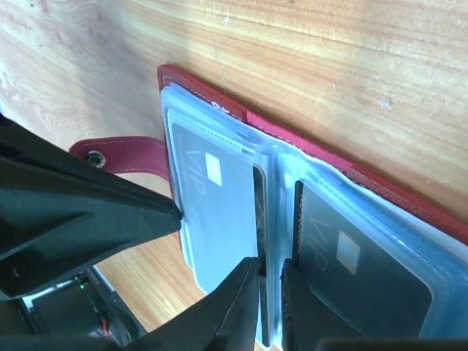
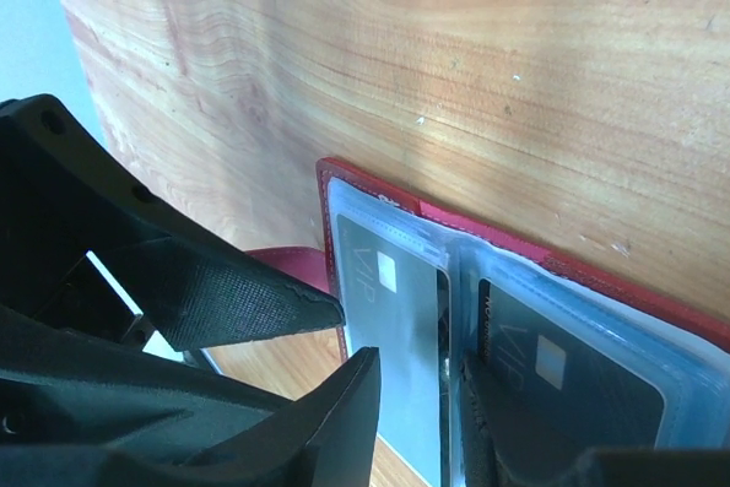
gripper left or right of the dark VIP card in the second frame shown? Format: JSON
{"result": "left"}
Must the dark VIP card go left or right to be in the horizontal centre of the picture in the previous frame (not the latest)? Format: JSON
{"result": "left"}
